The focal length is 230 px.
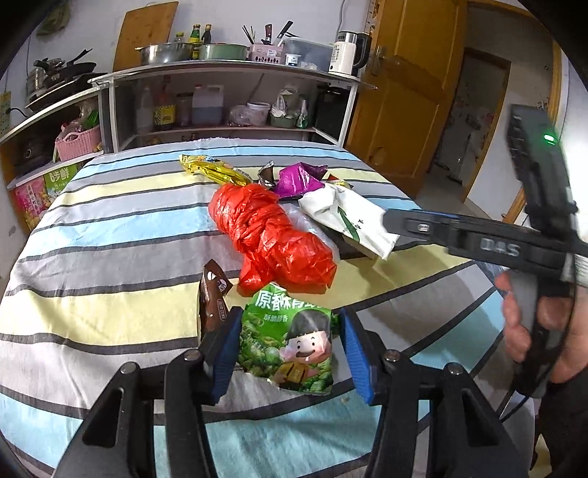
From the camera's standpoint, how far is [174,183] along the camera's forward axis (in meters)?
0.26

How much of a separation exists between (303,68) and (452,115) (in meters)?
2.89

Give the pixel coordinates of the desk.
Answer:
[110, 235]

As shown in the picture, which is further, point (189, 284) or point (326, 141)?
point (326, 141)

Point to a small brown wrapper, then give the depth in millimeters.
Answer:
(213, 294), 130 millimeters

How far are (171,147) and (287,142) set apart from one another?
240mm

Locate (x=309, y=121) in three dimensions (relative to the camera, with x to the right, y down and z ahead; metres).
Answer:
(0.112, -0.772, 1.171)

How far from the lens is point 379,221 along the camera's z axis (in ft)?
0.61

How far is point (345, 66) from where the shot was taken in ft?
2.21

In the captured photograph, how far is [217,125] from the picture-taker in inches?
37.99

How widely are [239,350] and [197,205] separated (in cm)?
17.6

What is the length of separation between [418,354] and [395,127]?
1.37 m

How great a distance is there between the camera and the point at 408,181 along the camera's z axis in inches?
56.95

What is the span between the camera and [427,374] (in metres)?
0.07

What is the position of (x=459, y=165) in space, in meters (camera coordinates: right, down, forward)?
(2.769, -1.431, 2.755)

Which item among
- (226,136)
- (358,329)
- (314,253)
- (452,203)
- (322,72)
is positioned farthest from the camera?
(452,203)

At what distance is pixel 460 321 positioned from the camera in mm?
163

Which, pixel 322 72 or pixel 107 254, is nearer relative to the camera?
pixel 107 254

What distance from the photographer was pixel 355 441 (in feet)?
0.29
